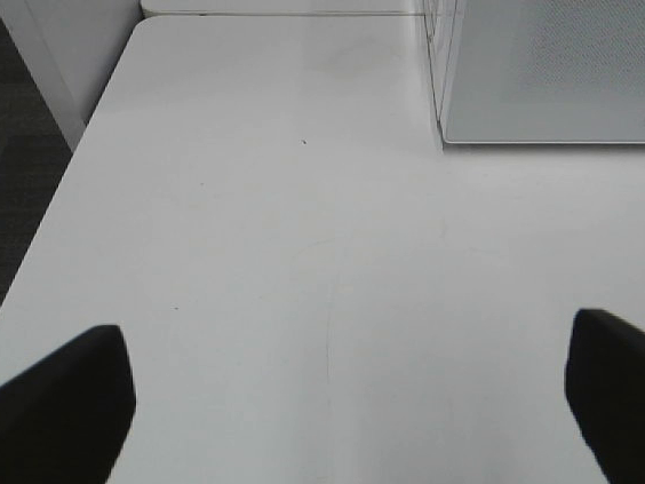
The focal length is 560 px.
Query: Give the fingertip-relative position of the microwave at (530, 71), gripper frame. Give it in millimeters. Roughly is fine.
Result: 149 millimetres right, 44 millimetres up and 374 millimetres forward
